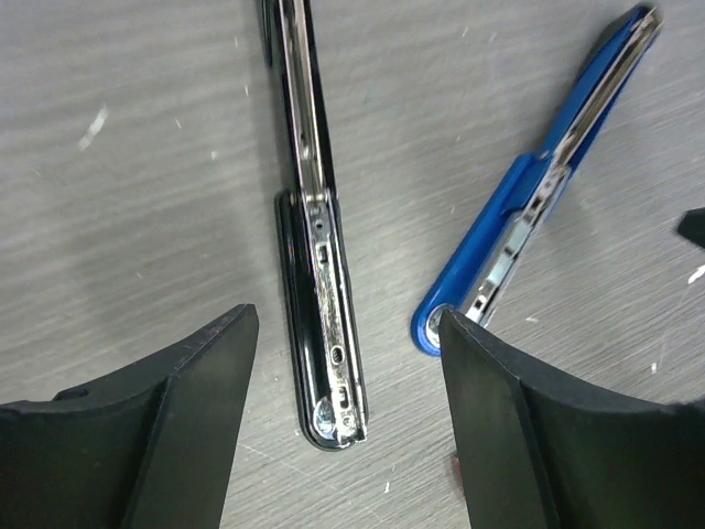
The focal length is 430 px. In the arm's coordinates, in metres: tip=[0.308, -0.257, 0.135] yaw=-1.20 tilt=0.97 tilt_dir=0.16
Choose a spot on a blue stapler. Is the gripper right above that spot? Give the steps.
Blue stapler: pixel (470, 283)
Where the gripper would land: (296, 306)
Offset right in the image: about 0.107 m
Offset up in the image: about 0.014 m
Image right, in the arm's axes = (cos(yaw), sin(yaw)) = (cos(-1.20), sin(-1.20)) = (0.362, -0.932)
Image up, in the arm's axes = (-sin(yaw), cos(yaw)) = (0.932, 0.362)
Move = offset right * image right + offset up * image up = 0.107 * (0.362, -0.932) + 0.014 * (0.932, 0.362) = (0.052, -0.095) m
Target = tip + move = (0.308, -0.257) + (0.052, -0.095) = (0.360, -0.352) m
Length of the move = sqrt(0.052^2 + (-0.095)^2) = 0.108 m
Lined up (within 0.02 m)? 0.108 >= 0.02, so no
